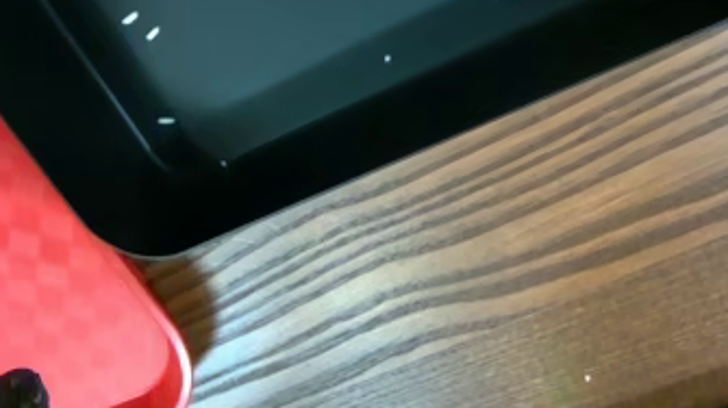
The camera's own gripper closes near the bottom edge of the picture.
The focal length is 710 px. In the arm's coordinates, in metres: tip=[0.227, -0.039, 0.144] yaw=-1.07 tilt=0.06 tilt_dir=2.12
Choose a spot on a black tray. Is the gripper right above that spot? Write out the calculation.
Black tray: pixel (337, 53)
Going straight down, the gripper lands at: (418, 61)
Offset right in the image: about -0.026 m
Offset up in the image: about 0.002 m
Image right, in the arm's axes = (cos(yaw), sin(yaw)) = (cos(-1.07), sin(-1.07)) = (0.480, -0.877)
Image up, in the arm's axes = (-sin(yaw), cos(yaw)) = (0.877, 0.480)
Move = offset right * image right + offset up * image up = -0.026 * (0.480, -0.877) + 0.002 * (0.877, 0.480) = (-0.011, 0.024) m
Target = tip + move = (0.227, -0.039) + (-0.011, 0.024) = (0.216, -0.015) m
Length of the move = sqrt((-0.011)^2 + 0.024^2) = 0.026 m
Lined up (within 0.02 m)? 0.026 >= 0.02, so no
